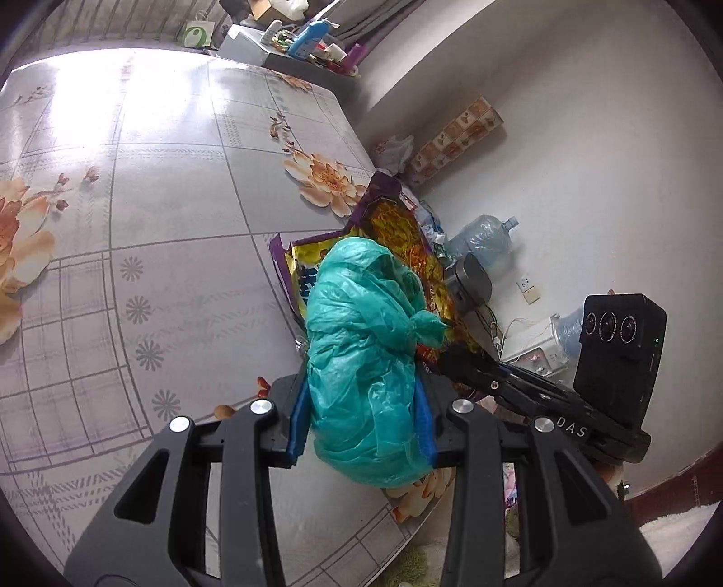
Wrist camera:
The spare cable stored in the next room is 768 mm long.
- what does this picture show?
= A wide-angle view of a robot-style gripper holding a plastic bag in a cluttered room, with a flower-patterned surface below it.
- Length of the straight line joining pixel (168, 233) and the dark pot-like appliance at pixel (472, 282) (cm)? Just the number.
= 123.0
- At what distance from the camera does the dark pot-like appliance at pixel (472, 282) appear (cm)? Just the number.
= 120.0
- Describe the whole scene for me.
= A black gripper with blue pads is holding a bundled teal plastic bag over a pale table covering printed with flowers and grids. A shiny gold, yellow and purple wrapper sits just behind the bag. Along the plain wall on the right are a large clear water bottle, a dark rounded item and a wall socket, with more clutter at the top.
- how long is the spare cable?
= The spare cable is 768 mm long.
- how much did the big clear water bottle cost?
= Can't tell from the photo.
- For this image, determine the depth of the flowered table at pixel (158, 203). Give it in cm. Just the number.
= 13.7
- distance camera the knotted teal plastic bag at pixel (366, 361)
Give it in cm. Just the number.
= 9.0
